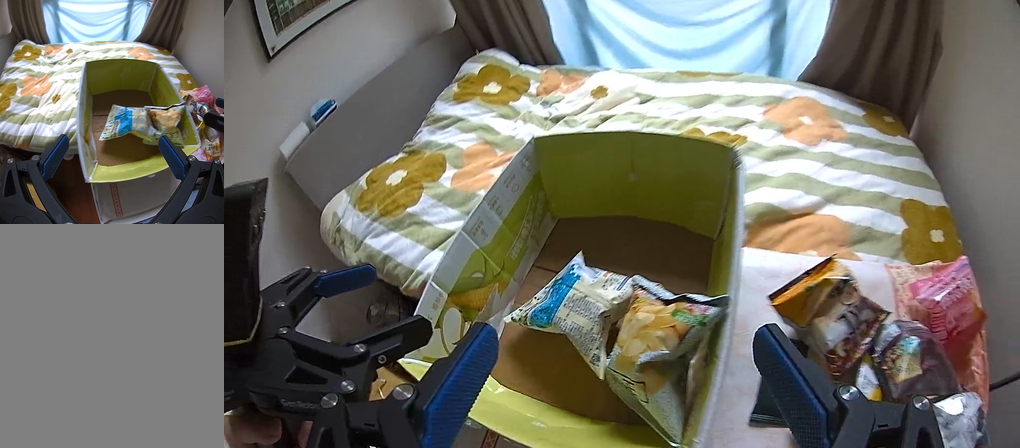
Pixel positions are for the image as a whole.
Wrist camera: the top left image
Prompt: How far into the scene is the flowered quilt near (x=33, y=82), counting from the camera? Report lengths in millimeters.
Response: roughly 593 mm

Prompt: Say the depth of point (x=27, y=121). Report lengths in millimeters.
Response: roughly 457 mm

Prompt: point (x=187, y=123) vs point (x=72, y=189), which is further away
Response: point (x=72, y=189)

